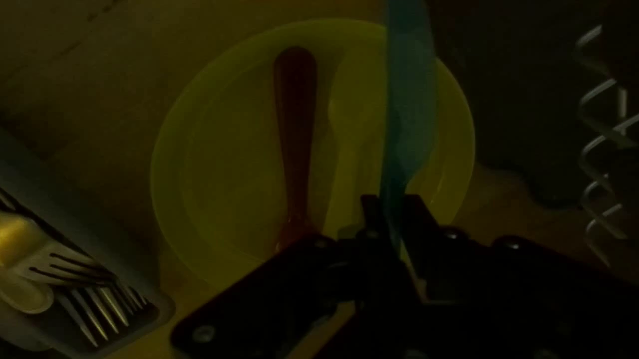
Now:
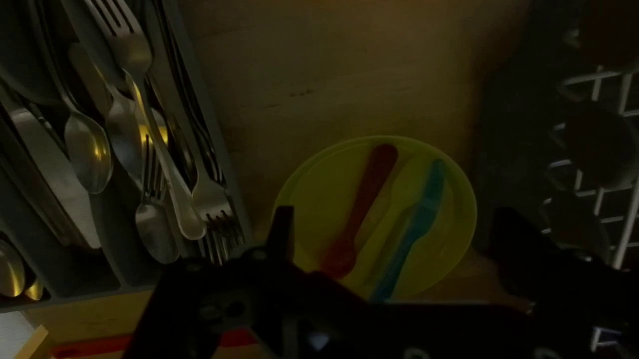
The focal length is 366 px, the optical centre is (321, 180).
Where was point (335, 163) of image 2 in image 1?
[226, 111]
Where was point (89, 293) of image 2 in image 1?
out of view
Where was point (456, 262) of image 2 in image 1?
[463, 192]
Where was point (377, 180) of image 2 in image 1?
[302, 113]
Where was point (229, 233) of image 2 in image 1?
[101, 278]
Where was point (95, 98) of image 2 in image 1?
out of view
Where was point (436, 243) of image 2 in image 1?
[426, 175]
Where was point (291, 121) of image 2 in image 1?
[116, 65]
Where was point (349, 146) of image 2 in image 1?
[234, 74]
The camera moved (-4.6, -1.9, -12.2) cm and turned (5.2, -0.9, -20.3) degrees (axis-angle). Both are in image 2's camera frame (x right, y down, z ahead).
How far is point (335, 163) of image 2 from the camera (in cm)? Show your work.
Same point in image 1: (226, 111)
Lens distortion: small
Without the rotation = (226, 111) rotated by (-5.2, 0.9, 20.3) degrees = (257, 117)
Disparity in x = 257 - 335 = -78 px
Pixels from centre = 257 - 321 = -64 px
Depth = (focal length × move right - pixels from centre × move ahead) / disparity = (366 × (-4.6) - (-64) × (-12.2)) / (-78) = (-1683.6 - 780.8) / (-78) = -2464.4 / (-78) = 31.6 cm
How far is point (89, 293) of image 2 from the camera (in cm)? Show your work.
Same point in image 1: out of view, so can't triangulate
Estimated depth ≈ 32.6 cm
